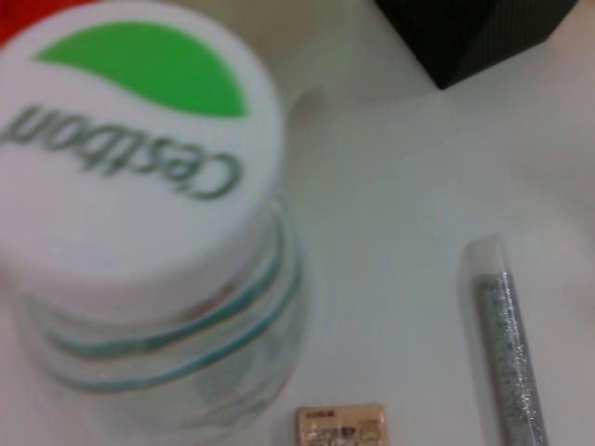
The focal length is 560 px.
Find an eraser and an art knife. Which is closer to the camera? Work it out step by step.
Eraser: at (339, 428), depth ≈ 20.4 cm
Art knife: at (507, 353), depth ≈ 22.6 cm
Comparison: 20.4 < 22.6
Closer: eraser
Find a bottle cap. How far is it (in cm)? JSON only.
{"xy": [122, 139], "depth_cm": 5.5}
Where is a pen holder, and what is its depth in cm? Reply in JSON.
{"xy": [474, 28], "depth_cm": 23.9}
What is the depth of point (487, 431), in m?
0.221
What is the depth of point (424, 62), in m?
0.278
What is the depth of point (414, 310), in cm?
23.5
